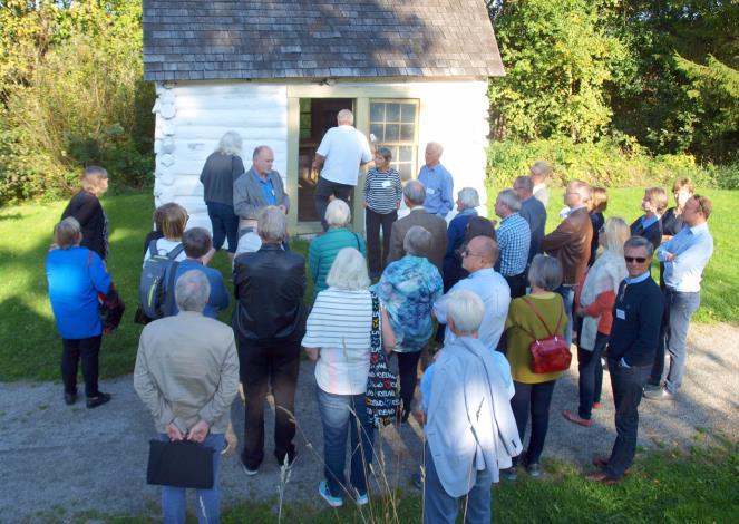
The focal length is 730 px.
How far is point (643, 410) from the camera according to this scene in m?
6.52

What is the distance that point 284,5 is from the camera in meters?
11.4

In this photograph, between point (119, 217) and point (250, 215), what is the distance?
6.47 m

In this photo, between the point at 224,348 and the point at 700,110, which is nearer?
the point at 224,348

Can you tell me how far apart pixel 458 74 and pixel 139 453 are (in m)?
7.86

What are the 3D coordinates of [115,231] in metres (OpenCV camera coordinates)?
(-4.30, -0.52, 12.40)

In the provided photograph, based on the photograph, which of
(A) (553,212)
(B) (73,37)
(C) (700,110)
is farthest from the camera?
(C) (700,110)

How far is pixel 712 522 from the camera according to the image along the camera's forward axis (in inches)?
186

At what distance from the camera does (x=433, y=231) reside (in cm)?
668

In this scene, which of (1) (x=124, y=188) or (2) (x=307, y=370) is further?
(1) (x=124, y=188)

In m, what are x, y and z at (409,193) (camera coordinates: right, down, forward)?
(0.37, -0.64, 6.84)

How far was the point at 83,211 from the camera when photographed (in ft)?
23.7

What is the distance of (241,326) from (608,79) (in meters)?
20.5

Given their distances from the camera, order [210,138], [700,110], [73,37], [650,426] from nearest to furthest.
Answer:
[650,426], [210,138], [73,37], [700,110]

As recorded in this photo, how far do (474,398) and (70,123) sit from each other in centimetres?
1552

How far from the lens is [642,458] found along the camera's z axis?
5.63m

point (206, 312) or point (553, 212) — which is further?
point (553, 212)

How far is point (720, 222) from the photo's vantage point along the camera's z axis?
1422 centimetres

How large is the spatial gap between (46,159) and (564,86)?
574 inches

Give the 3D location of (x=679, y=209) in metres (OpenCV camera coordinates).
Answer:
(3.36, -0.57, 7.95)

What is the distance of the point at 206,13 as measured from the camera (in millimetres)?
10867

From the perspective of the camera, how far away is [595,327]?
5.93 metres

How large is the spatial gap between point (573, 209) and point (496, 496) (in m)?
3.03
